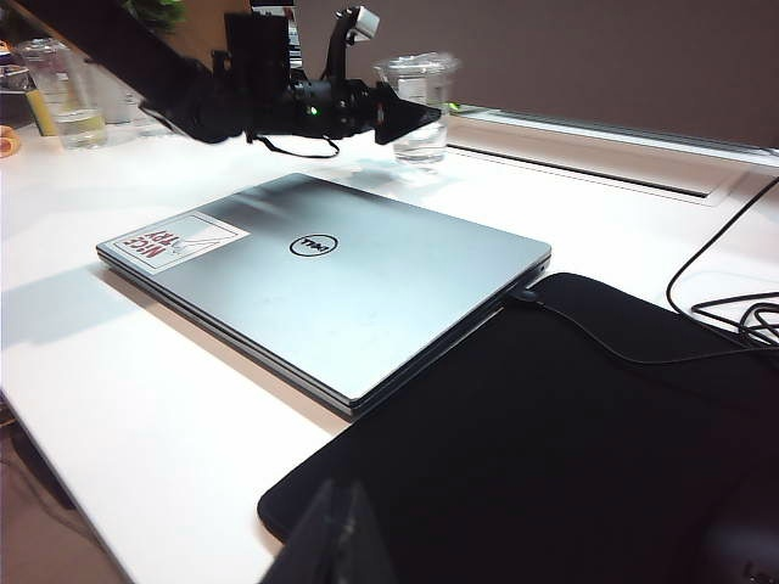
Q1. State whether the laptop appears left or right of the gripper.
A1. left

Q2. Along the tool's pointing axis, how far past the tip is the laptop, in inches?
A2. about 11.2 inches

